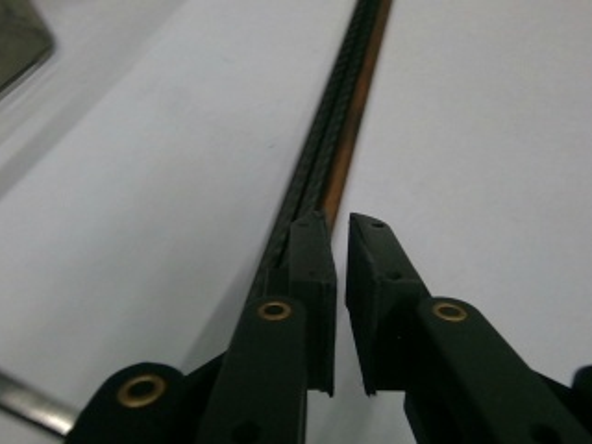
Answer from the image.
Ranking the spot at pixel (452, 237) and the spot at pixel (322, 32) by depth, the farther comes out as the spot at pixel (322, 32).
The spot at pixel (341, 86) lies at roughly 16cm from the camera.
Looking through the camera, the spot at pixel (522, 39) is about 18cm away.
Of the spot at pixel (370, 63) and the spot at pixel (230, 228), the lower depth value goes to the spot at pixel (230, 228).
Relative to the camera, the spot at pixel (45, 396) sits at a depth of 11cm.
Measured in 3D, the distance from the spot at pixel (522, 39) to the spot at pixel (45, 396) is 23cm.
